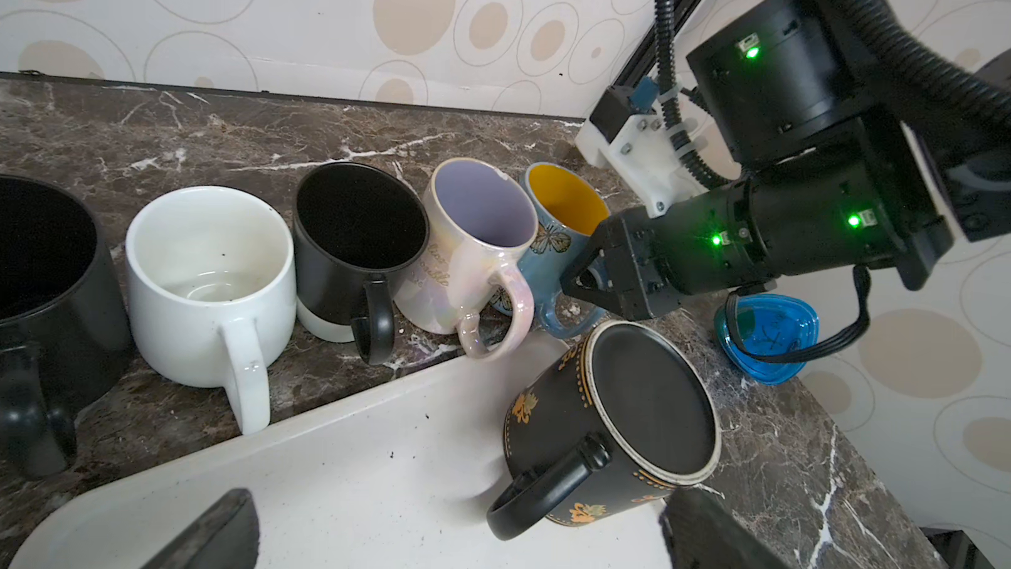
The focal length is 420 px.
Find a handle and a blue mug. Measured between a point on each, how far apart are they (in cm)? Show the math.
Handle: at (545, 480), depth: about 24.0 cm
Blue mug: at (557, 239), depth: about 33.3 cm
Gap in the image plane: about 13.9 cm
Depth gap = 33.3 - 24.0 = 9.3 cm
Total distance = sqrt(gap in the image plane^2 + depth gap^2) = sqrt(13.9^2 + 9.3^2) = 16.7 cm
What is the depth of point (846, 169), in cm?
18.6
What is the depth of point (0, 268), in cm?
22.7
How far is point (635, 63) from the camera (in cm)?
73.3
